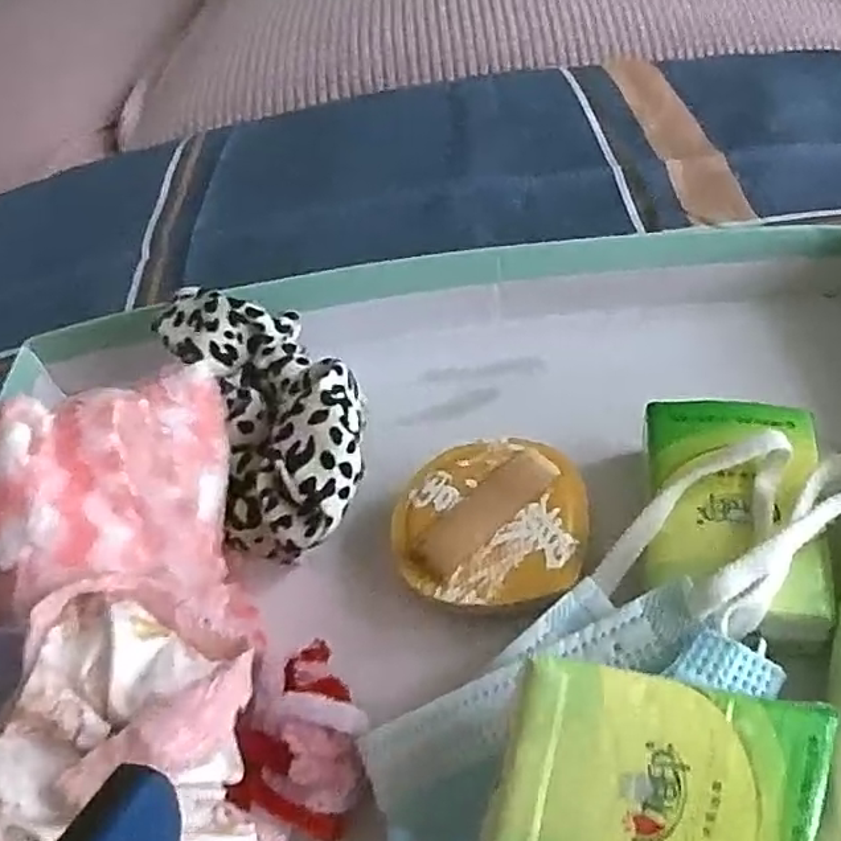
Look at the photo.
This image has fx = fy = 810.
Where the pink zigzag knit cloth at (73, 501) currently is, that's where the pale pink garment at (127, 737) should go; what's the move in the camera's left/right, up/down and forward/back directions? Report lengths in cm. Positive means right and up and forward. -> (-2.9, 4.7, 3.0)
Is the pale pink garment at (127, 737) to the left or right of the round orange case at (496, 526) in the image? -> left
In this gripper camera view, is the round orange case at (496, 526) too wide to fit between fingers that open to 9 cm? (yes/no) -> no
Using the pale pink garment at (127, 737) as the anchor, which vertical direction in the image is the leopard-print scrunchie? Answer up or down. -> up
